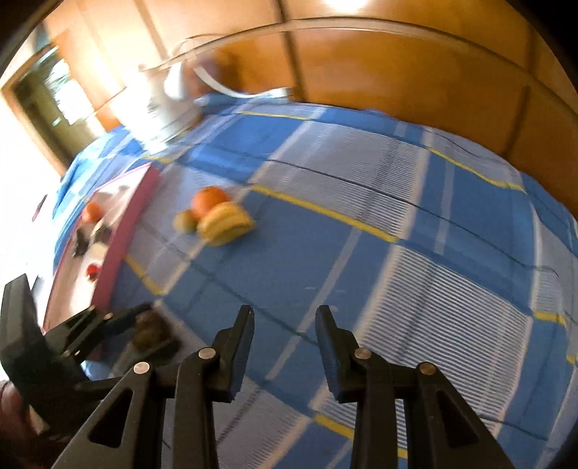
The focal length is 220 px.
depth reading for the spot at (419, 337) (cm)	13.6
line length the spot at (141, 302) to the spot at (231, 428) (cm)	15.5
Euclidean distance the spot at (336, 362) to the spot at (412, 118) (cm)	37.3
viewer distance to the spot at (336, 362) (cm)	7.1
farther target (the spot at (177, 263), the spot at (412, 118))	spot at (412, 118)
